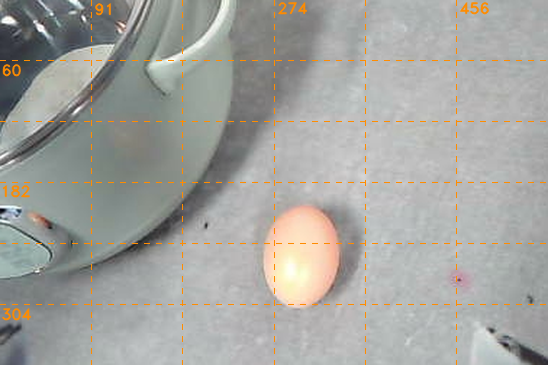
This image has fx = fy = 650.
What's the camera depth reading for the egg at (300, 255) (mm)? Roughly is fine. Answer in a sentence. That's 353 millimeters.
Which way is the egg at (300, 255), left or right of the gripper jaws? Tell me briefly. Right, judging by the image.
